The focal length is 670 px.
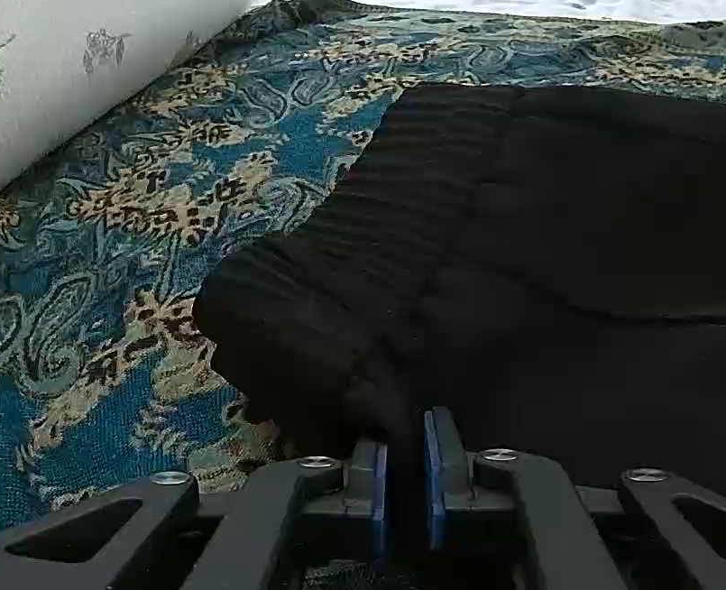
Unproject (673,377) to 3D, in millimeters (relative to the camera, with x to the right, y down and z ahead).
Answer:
(78, 21, 157)

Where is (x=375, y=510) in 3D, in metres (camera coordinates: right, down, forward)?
(0.002, 0.032, 0.098)

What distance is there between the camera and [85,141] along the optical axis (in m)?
0.37

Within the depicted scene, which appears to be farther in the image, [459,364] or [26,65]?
[26,65]

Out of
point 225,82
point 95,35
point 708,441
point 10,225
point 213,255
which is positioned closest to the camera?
point 708,441

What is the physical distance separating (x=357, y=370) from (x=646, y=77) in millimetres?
323

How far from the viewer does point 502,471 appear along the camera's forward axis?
0.327ft

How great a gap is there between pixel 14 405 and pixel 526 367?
0.512 ft

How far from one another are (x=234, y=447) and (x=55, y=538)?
3.73 inches

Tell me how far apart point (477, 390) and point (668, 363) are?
51 millimetres

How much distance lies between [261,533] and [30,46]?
33.7 cm

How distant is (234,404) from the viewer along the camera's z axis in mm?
189

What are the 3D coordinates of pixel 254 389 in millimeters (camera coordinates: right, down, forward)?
(-28, 25, 173)

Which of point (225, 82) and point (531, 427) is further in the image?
point (225, 82)

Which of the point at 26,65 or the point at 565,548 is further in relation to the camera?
the point at 26,65

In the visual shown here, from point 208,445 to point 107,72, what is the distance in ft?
0.95

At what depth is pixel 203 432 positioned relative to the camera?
0.595 ft

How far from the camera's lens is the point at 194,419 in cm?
18.6

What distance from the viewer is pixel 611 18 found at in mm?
517

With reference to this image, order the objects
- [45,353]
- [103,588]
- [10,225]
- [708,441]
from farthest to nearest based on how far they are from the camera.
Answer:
[10,225] → [45,353] → [708,441] → [103,588]

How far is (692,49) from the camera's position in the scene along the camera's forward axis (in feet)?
1.37

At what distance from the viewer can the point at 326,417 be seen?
0.16 meters

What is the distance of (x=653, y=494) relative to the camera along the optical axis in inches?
3.42
